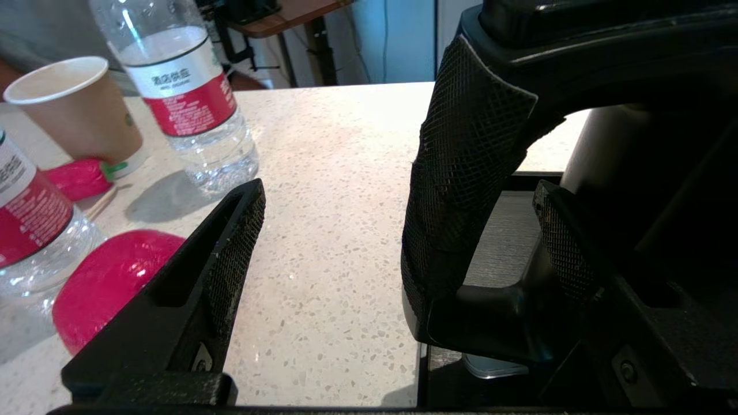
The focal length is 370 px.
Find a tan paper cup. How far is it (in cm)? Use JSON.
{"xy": [75, 107], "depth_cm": 30.7}
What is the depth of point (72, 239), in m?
0.236
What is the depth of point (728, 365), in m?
0.064
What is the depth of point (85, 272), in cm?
18.9
